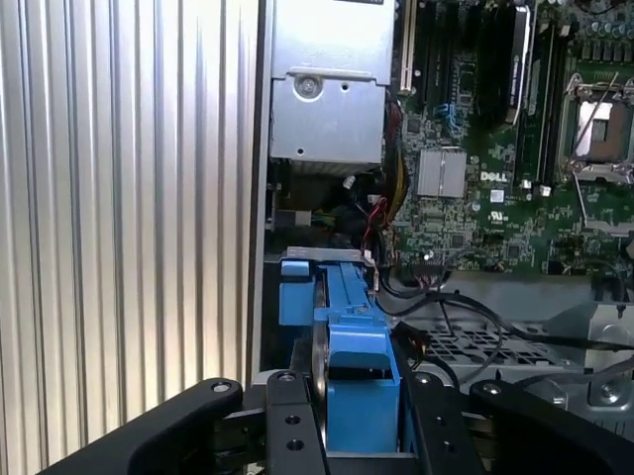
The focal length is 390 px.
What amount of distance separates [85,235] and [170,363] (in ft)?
0.51

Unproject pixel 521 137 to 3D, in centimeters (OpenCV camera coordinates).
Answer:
(19.2, -9.9, 36.6)

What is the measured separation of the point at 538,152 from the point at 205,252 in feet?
1.08

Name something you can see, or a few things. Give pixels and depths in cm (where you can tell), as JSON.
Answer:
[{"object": "disk", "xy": [348, 296]}, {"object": "motherboard", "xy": [495, 199], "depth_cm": 37.6}]

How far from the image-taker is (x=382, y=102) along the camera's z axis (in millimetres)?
219

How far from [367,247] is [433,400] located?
0.23 meters

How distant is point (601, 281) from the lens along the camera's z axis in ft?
1.33

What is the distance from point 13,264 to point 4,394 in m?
0.14

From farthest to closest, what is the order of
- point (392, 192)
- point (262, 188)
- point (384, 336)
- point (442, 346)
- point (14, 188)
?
1. point (14, 188)
2. point (442, 346)
3. point (392, 192)
4. point (262, 188)
5. point (384, 336)

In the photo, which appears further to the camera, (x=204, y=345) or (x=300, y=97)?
(x=204, y=345)

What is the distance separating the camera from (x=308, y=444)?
8.3 cm

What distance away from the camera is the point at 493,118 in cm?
32.1

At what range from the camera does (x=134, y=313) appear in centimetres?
39.5

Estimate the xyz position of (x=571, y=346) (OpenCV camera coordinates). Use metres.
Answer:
(0.210, 0.087, 0.322)

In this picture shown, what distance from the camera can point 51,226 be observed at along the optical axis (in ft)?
1.25

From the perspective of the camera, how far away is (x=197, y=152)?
381 millimetres

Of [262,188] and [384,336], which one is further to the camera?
[262,188]

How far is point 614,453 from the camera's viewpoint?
0.08 metres
